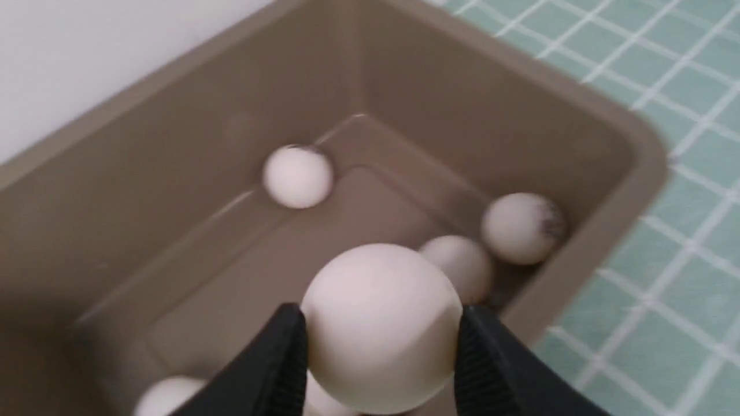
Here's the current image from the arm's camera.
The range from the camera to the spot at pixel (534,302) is 7.8 in.
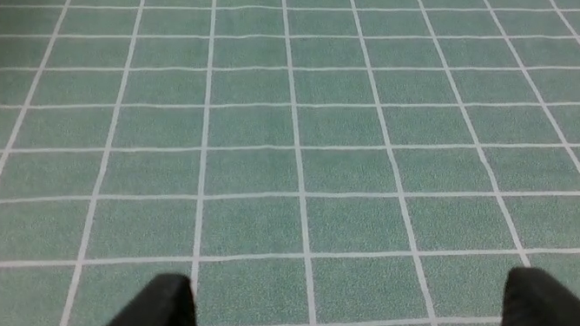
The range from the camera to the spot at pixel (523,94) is 18.3 in.
